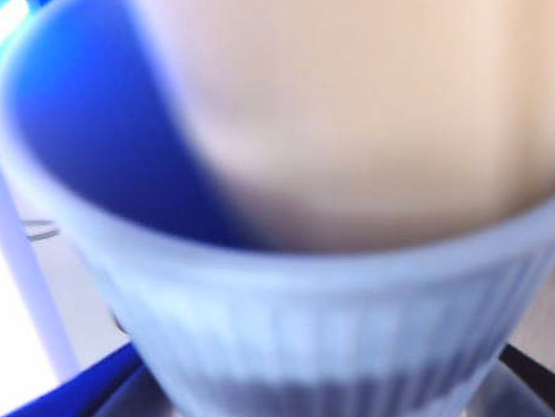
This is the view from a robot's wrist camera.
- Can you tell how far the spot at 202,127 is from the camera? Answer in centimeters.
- 11.6 centimeters
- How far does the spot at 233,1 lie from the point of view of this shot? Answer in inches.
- 4.1 inches
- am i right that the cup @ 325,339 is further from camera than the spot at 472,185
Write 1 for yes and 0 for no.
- 0
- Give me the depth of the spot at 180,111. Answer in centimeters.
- 11.2 centimeters
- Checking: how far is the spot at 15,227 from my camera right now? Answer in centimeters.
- 30.9 centimeters
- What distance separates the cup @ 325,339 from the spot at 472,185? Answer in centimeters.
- 6.3 centimeters
